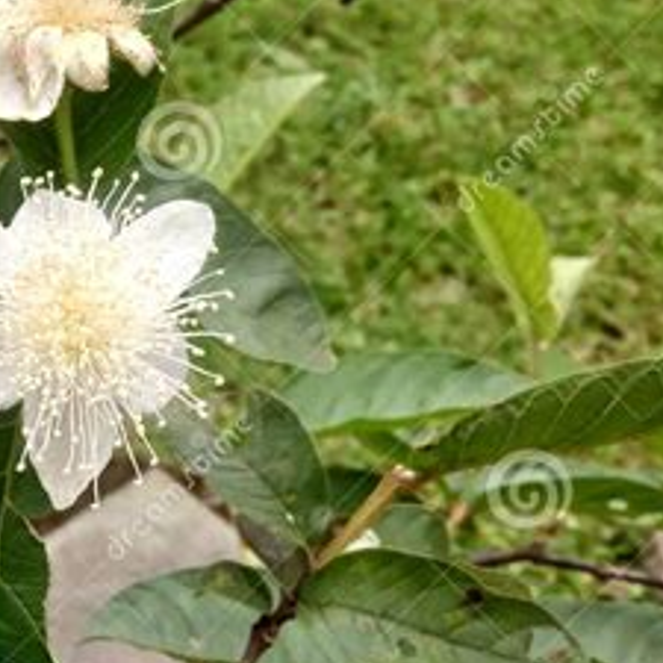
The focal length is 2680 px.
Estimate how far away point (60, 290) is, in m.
0.419
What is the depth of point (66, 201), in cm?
41.3
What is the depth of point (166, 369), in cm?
44.0
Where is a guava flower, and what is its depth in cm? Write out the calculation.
Pixel: (75, 325)
Opposite edges: (22, 464), (169, 201)
Size in the image = sqrt((169 - 22)^2 + (464 - 201)^2) = 301 px
Real size: about 4.7 cm
Depth = focal length * real size / size in the image = 2680 * 4.7 / 301 = 41.8 cm
